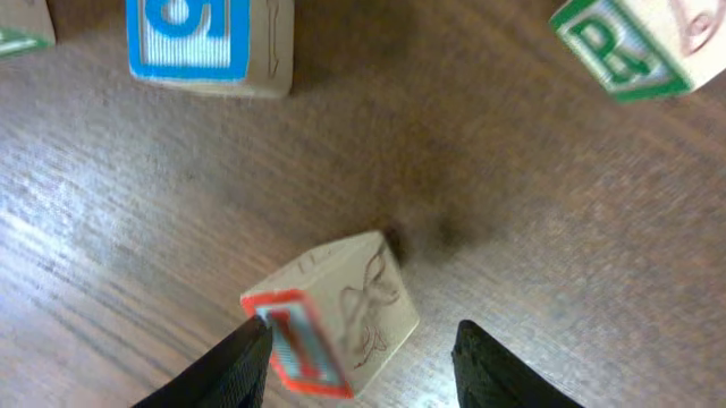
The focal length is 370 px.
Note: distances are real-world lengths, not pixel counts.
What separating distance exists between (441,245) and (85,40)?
133mm

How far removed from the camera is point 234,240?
0.124 m

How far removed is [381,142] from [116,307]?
0.377 feet

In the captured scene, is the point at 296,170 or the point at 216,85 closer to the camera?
the point at 216,85

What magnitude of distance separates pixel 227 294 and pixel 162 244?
1.13 inches

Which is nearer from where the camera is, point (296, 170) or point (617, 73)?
point (617, 73)

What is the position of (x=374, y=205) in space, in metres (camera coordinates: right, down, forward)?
(0.005, 0.001, 0.115)

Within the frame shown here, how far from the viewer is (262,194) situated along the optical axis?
11.9cm

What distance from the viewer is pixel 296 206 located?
11.8cm

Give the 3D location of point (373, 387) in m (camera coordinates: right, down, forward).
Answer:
(0.005, 0.063, 0.126)

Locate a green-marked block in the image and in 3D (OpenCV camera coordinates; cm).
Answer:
[635,45], at (5.8, -3.3, 7.6)

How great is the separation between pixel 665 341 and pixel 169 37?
0.159m

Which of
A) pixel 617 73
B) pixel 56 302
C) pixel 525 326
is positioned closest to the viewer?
pixel 617 73

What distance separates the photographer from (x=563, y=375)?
0.116 metres

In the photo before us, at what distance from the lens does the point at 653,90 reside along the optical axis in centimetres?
8.3

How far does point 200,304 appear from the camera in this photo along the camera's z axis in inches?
5.11

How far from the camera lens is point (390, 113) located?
109mm

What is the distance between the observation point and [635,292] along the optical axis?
0.355ft
